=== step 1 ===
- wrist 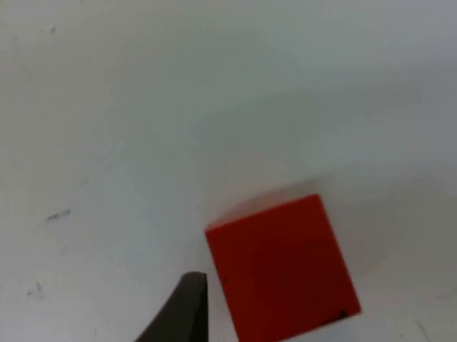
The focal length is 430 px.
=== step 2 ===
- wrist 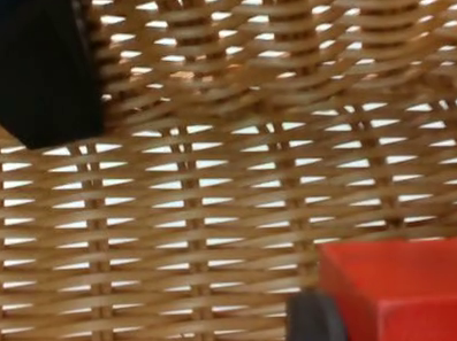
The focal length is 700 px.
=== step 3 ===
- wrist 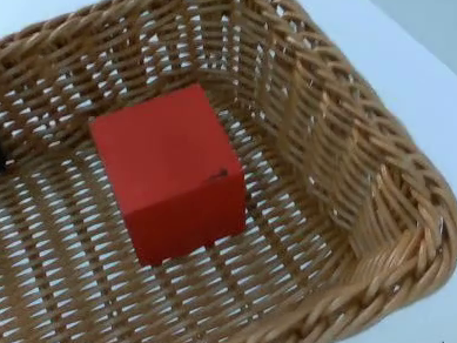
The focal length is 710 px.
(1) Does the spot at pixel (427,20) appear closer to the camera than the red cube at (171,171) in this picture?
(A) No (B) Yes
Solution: (A) No
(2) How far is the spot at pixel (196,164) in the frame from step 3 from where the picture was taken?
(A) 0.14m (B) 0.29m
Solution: (B) 0.29m
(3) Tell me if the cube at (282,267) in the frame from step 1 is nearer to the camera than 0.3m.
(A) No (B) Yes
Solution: (B) Yes
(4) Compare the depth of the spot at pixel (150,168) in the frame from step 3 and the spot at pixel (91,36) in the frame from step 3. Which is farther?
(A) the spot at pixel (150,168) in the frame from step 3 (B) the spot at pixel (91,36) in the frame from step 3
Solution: (B) the spot at pixel (91,36) in the frame from step 3
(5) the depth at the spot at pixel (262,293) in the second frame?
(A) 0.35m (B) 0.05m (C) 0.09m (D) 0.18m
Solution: (D) 0.18m
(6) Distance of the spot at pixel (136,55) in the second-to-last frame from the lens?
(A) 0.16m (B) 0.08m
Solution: (A) 0.16m
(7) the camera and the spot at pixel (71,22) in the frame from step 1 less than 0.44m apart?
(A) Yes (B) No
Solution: (A) Yes
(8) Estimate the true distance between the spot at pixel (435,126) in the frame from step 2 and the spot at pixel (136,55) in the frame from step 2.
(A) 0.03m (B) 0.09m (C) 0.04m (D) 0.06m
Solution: (B) 0.09m
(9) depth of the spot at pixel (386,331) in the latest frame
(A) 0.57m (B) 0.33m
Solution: (A) 0.57m
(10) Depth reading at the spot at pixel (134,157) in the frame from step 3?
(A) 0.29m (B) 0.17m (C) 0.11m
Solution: (A) 0.29m
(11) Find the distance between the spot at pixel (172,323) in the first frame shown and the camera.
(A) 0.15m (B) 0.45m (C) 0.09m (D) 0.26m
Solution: (C) 0.09m
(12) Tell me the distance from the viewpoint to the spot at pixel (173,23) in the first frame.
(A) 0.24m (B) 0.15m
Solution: (A) 0.24m
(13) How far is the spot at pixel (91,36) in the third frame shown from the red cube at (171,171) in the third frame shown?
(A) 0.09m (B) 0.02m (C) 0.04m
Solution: (A) 0.09m
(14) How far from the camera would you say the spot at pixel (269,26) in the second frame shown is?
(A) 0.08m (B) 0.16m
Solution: (B) 0.16m
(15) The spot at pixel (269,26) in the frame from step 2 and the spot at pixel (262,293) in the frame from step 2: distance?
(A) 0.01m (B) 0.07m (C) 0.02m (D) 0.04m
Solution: (B) 0.07m
